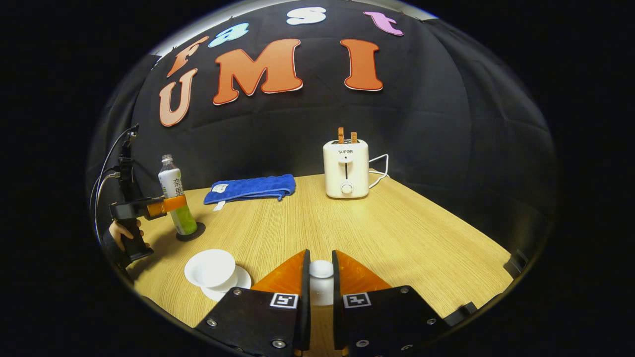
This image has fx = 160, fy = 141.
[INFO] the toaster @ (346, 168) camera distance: 41cm
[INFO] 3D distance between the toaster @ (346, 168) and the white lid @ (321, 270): 33cm
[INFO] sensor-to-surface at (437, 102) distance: 44cm
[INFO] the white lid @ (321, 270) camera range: 11cm
